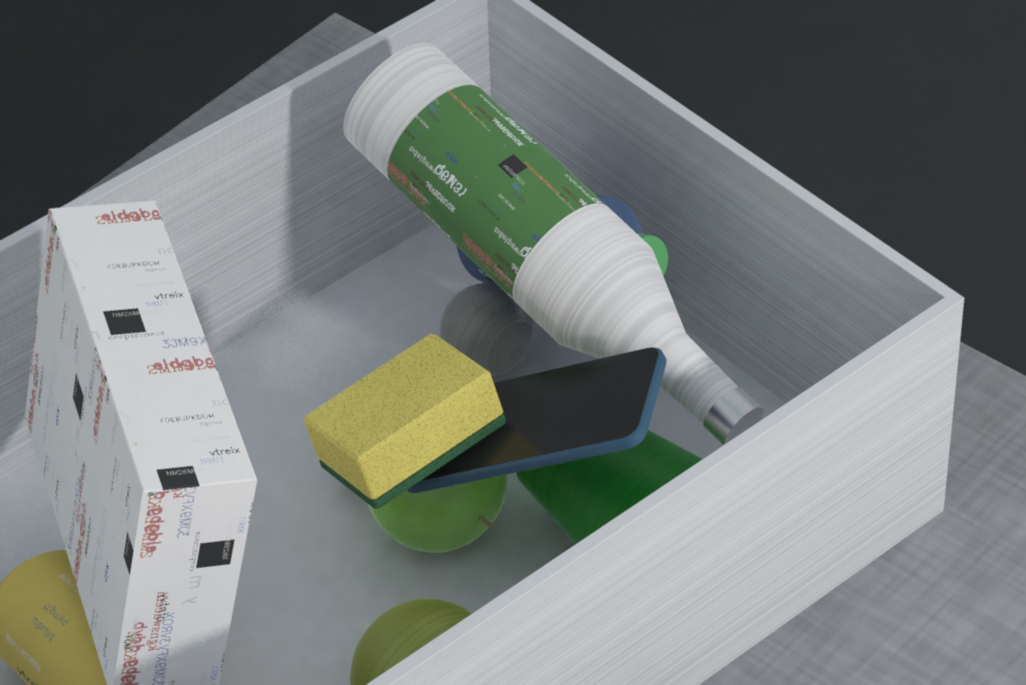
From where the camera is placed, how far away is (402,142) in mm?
1869

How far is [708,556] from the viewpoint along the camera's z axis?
1.742 meters

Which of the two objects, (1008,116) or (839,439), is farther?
(1008,116)

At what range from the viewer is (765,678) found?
5.946ft

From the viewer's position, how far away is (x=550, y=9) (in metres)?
3.298

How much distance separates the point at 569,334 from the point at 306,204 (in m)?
0.243

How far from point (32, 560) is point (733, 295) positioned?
0.453m

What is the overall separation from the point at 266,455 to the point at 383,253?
0.189 meters

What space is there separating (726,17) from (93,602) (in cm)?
168.0

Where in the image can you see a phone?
[562,418]

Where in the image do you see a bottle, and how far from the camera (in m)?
[531, 225], 1.828 m

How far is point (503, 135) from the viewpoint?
1859 mm

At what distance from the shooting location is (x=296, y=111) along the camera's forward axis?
1.941 meters

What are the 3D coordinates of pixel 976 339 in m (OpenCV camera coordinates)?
(0.419, -0.003, 2.935)

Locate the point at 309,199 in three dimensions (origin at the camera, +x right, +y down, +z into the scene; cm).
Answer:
(-12.5, -8.8, 199.2)

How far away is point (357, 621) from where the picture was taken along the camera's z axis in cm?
184.6

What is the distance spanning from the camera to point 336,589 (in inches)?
73.38

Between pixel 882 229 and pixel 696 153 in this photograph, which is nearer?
pixel 696 153

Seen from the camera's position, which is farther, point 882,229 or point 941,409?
point 882,229
